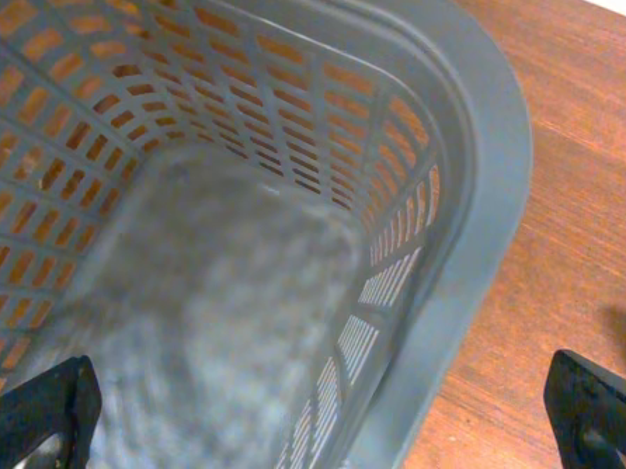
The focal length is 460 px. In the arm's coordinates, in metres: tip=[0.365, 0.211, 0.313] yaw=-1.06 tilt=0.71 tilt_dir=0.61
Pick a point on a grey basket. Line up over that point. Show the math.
Grey basket: at (479, 174)
Going straight down, the gripper lands at: (355, 343)
Offset right in the picture ≈ 0.045 m
Offset up in the picture ≈ 0.058 m
Picture right, in the arm's axes = (cos(yaw), sin(yaw)) = (cos(-1.06), sin(-1.06)) = (0.489, -0.872)
Picture up, in the arm's axes = (-sin(yaw), cos(yaw)) = (0.872, 0.489)
Move = offset right * picture right + offset up * picture up = 0.045 * (0.489, -0.872) + 0.058 * (0.872, 0.489) = (0.073, -0.011) m
New position = tip + move = (0.365, 0.211) + (0.073, -0.011) = (0.438, 0.200) m
Distance to move = sqrt(0.073^2 + (-0.011)^2) = 0.074 m
Lined up before the move (within 0.02 m)? 0.074 >= 0.02, so no
